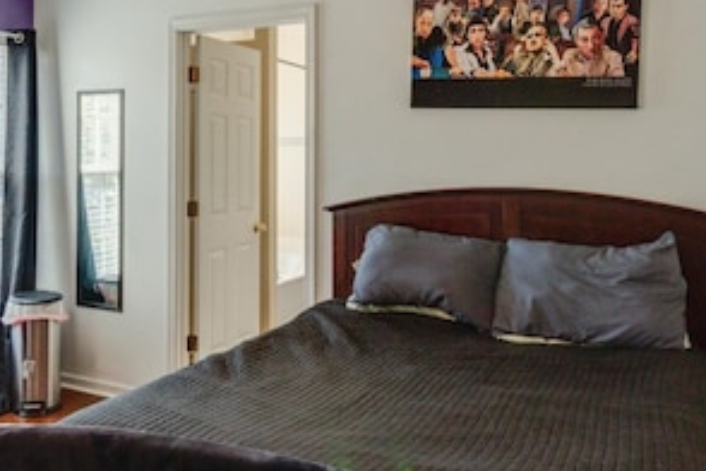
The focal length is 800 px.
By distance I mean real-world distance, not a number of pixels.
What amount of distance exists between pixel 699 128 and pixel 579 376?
1.23 meters

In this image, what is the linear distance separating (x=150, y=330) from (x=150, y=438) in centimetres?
289

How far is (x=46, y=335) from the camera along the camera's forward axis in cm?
400

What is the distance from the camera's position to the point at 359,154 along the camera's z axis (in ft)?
12.2

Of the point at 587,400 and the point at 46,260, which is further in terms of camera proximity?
the point at 46,260

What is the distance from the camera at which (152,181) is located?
4159 millimetres

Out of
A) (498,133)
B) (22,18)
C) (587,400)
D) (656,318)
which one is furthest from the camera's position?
(22,18)

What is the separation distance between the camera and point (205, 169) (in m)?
4.27

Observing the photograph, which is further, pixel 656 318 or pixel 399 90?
pixel 399 90

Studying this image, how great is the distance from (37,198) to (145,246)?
754mm

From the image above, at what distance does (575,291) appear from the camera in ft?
9.72

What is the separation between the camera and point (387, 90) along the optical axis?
3628 mm

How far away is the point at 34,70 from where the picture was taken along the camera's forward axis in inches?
168

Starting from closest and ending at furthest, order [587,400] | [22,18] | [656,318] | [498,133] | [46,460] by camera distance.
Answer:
1. [46,460]
2. [587,400]
3. [656,318]
4. [498,133]
5. [22,18]

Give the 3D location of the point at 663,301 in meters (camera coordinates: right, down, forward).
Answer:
(1.04, 0.22, 2.92)

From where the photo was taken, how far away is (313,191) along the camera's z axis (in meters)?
3.79

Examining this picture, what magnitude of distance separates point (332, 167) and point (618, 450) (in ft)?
7.09

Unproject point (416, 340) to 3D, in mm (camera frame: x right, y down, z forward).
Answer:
(206, 357, 2845)

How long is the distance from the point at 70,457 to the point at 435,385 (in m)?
1.14

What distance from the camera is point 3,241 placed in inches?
166

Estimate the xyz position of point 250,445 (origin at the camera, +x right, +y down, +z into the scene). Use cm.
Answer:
(-23, 46, 177)

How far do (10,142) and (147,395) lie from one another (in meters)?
2.65

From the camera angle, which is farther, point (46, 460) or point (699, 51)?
point (699, 51)
